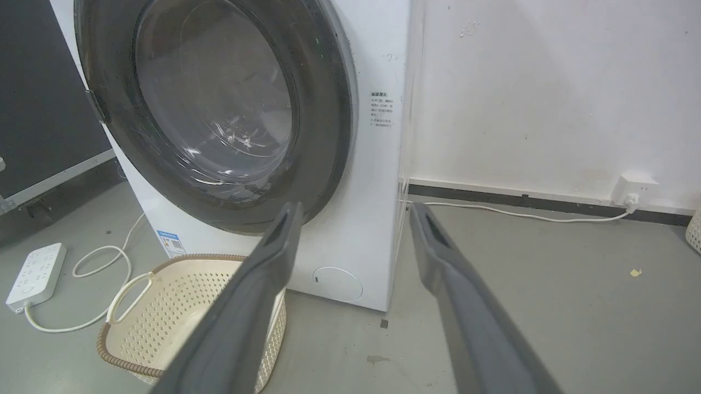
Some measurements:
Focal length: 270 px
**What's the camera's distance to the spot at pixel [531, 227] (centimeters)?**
85.3 centimeters

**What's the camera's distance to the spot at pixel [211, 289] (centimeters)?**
62.2 centimeters

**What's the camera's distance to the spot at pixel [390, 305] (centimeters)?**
64.8 centimeters

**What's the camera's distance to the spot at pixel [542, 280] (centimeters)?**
68.6 centimeters

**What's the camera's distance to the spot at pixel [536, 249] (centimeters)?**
77.6 centimeters

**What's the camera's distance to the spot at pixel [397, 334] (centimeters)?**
58.5 centimeters

